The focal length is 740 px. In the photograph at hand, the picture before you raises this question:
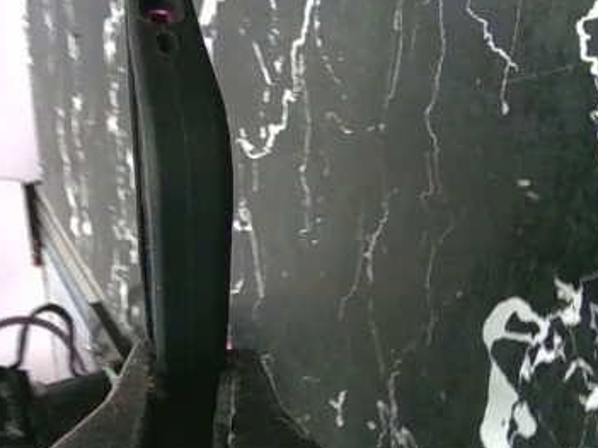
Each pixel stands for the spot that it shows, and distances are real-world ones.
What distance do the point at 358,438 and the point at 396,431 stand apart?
0.081ft

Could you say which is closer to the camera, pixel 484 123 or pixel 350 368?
pixel 484 123

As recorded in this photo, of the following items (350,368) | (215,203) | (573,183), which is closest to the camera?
(215,203)

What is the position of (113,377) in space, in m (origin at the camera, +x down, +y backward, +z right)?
(0.115, -0.538, -0.140)

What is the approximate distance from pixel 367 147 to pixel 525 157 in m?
0.06

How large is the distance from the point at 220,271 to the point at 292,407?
0.20 metres

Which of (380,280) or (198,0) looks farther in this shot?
(198,0)

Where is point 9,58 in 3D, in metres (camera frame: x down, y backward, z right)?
(-0.152, -0.672, -0.268)

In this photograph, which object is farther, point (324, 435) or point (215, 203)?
point (324, 435)

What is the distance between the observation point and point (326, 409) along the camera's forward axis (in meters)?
0.28

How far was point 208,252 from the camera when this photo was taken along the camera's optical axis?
0.358ft

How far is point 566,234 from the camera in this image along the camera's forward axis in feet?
0.54

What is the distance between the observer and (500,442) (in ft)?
0.64

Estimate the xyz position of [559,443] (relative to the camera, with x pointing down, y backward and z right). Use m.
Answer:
(0.052, -0.176, 0.061)

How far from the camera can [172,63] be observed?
0.11 metres

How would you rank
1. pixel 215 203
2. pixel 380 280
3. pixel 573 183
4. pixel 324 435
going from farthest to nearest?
pixel 324 435 → pixel 380 280 → pixel 573 183 → pixel 215 203

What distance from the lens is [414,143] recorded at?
8.05 inches

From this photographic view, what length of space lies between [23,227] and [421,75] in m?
0.65

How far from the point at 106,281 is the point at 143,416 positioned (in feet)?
1.50

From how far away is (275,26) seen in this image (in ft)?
0.85

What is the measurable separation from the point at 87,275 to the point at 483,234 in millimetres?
481

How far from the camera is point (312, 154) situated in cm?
25.3

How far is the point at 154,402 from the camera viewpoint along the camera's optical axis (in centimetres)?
10.8
